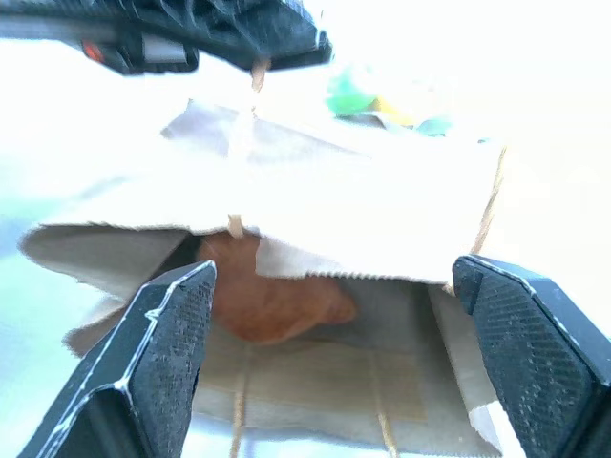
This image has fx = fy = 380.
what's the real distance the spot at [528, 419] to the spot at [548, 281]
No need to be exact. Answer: The distance of the spot at [528, 419] from the spot at [548, 281] is about 0.03 metres.
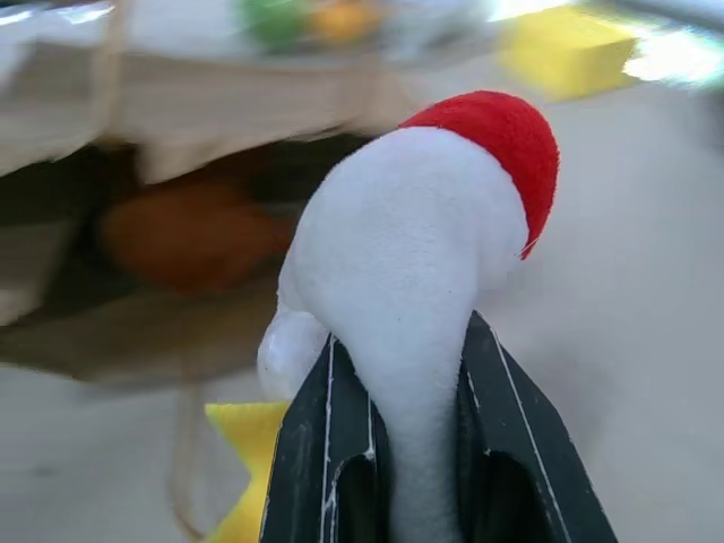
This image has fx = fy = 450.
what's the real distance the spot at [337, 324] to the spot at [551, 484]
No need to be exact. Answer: The distance of the spot at [337, 324] from the spot at [551, 484] is about 0.04 metres.
